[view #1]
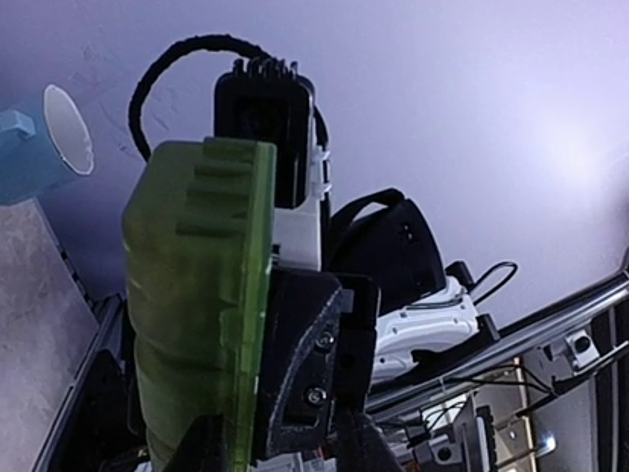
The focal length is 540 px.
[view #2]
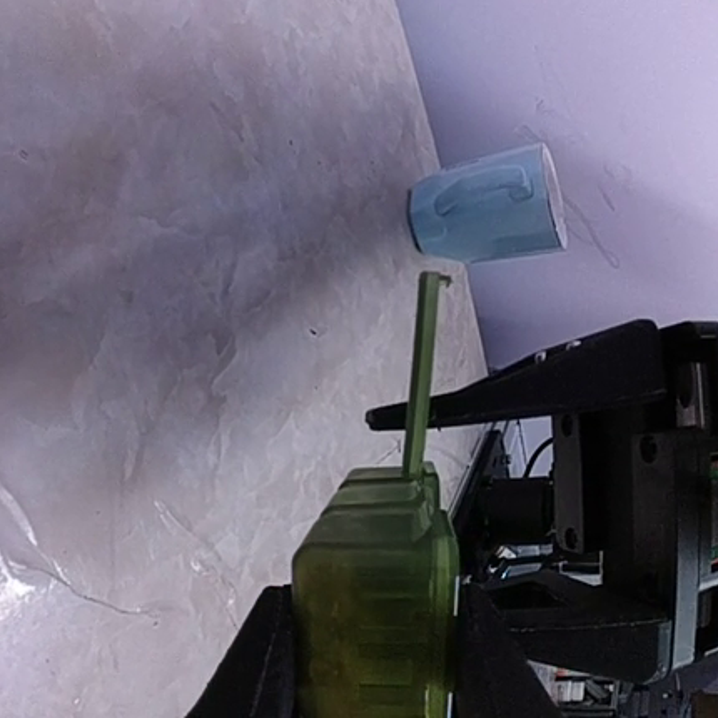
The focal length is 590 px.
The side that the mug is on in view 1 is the left.
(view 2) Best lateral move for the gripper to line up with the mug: right.
